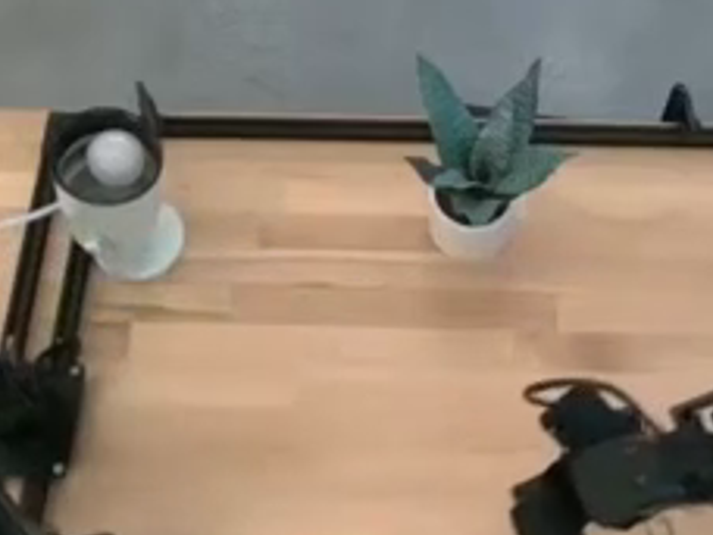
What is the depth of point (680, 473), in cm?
71.9
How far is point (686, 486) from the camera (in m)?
0.726
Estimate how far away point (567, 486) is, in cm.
82.4
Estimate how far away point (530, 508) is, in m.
0.778
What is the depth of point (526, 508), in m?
0.780
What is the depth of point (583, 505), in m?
0.821
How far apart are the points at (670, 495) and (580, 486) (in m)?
0.121
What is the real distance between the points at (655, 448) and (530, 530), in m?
0.141
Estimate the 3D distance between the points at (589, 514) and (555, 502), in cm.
6.1
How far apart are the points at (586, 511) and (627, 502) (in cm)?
13.4
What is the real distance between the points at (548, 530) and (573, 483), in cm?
6.6
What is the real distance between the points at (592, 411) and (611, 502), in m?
0.118
